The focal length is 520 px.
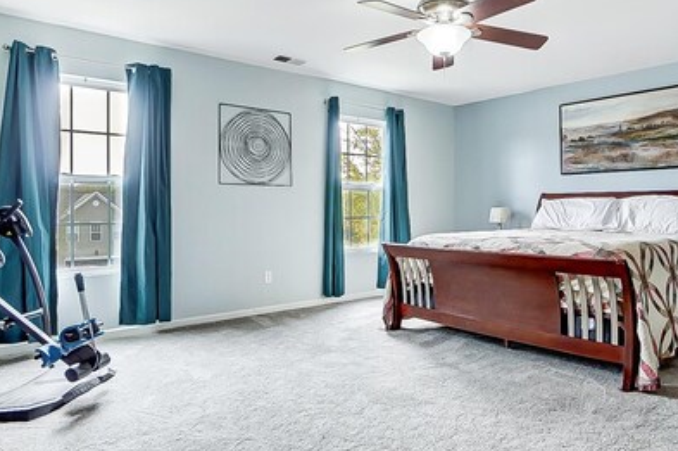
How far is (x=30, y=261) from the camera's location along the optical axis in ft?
11.9

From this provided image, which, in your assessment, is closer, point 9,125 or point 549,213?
point 9,125

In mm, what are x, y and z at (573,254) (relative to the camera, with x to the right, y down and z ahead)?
(1459, 182, 3095)

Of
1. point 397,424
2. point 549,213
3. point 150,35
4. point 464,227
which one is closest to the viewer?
point 397,424

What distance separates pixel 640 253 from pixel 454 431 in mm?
1701

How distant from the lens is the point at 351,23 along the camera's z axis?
13.2 feet

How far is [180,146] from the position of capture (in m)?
4.87

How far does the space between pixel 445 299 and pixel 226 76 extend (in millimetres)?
2945

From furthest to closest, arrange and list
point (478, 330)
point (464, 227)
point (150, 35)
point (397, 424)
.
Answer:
point (464, 227)
point (150, 35)
point (478, 330)
point (397, 424)

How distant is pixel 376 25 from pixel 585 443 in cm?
320

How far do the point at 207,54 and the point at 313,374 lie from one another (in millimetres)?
3141

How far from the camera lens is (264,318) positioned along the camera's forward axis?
5.09 metres

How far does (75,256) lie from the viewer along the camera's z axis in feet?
15.0

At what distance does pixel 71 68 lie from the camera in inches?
174

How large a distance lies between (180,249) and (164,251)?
0.23 meters

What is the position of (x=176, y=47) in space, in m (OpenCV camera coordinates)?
(-1.39, -1.56, 4.81)

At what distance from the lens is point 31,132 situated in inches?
163

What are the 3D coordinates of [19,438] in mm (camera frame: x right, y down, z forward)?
(-1438, 969, 2643)

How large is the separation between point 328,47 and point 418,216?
2.72 m

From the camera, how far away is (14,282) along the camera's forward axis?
4.06 metres

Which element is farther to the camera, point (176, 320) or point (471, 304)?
point (176, 320)

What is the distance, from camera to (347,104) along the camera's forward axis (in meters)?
5.96

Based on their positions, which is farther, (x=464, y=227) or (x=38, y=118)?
(x=464, y=227)
